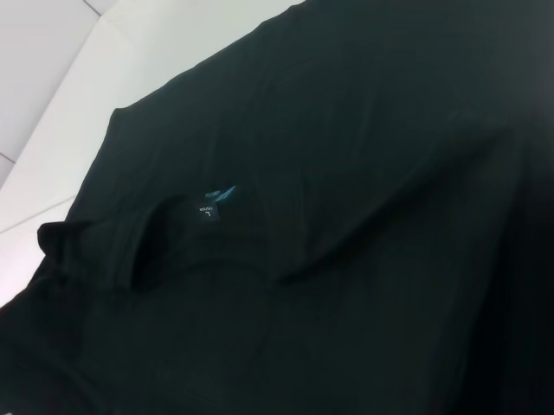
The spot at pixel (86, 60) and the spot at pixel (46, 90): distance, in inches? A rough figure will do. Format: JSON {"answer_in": 4}
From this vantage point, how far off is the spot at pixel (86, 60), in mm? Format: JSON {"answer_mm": 1006}
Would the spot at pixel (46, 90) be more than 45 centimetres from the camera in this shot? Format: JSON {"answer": true}
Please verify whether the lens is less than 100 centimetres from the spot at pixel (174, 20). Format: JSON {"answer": true}
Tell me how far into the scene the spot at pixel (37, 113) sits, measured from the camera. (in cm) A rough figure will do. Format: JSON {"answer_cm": 101}
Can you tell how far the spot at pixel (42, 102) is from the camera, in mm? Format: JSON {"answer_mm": 1017}
